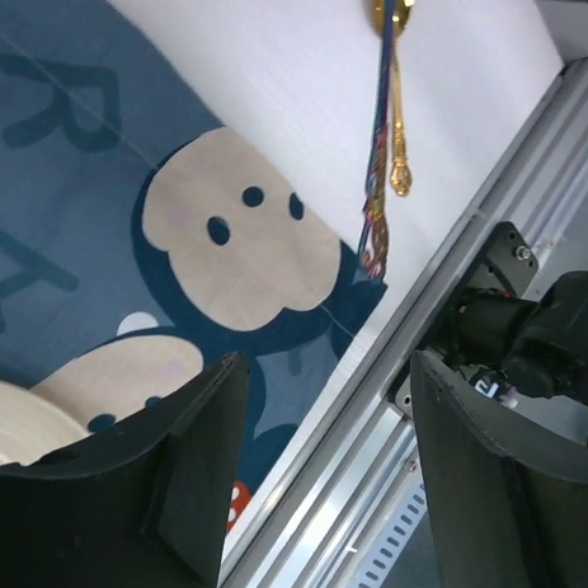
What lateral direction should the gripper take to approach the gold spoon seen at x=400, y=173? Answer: right
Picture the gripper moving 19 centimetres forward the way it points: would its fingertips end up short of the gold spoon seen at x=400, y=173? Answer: yes
